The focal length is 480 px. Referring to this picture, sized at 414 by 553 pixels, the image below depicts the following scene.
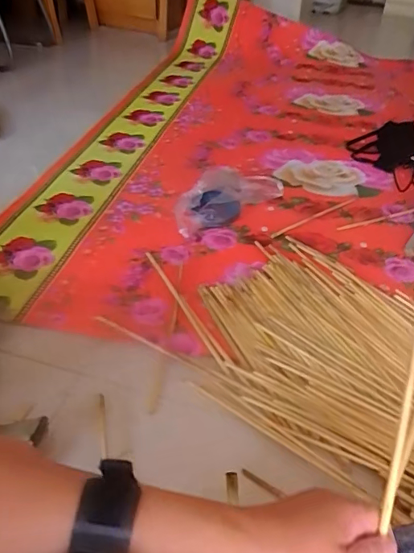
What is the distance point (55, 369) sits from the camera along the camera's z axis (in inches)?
40.59

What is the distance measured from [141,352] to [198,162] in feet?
2.727

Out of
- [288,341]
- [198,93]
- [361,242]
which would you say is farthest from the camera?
[198,93]

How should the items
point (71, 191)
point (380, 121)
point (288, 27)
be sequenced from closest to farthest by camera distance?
point (71, 191) < point (380, 121) < point (288, 27)

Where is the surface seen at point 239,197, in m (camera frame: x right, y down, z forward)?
(0.102, -0.249, 1.487)

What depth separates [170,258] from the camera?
1.295 metres

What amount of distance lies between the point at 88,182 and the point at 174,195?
0.314m

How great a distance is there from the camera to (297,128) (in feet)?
6.430

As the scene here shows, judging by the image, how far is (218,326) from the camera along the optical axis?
1.104 m

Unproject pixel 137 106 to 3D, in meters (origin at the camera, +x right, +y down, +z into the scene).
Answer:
(-0.301, -0.732, 2.040)

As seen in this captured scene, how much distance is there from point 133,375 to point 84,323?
188mm

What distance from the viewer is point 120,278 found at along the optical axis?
124.1 cm

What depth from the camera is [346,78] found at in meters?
2.341

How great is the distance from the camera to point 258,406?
948 mm

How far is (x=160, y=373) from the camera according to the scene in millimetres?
1030

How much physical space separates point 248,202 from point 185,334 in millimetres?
556

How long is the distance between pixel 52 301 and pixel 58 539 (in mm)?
926

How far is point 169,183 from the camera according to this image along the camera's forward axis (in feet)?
5.327

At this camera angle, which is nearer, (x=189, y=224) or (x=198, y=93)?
(x=189, y=224)

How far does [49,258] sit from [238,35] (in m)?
1.914

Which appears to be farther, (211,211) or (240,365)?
(211,211)

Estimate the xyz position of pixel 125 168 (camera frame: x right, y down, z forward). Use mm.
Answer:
(-290, -383, 1690)

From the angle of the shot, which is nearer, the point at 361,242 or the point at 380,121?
the point at 361,242
